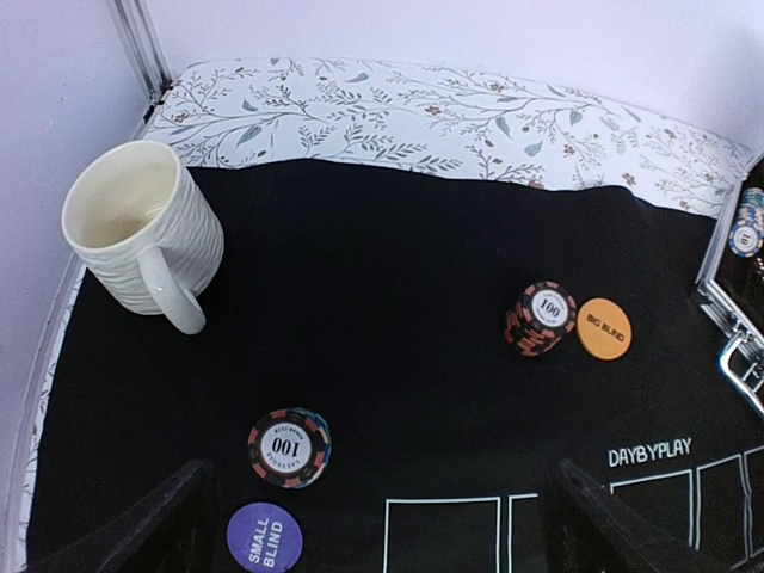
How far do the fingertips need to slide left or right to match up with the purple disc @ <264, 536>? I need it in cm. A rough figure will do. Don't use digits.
Seven centimetres to the left

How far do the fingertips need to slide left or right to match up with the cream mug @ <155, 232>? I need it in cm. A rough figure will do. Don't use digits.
Thirteen centimetres to the left

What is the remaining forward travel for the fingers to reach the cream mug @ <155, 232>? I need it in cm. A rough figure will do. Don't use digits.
Fourteen centimetres

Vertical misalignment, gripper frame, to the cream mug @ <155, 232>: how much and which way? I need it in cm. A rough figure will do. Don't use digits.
Two centimetres up

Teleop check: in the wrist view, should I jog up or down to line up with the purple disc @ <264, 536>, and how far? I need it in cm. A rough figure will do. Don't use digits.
Fourteen centimetres down

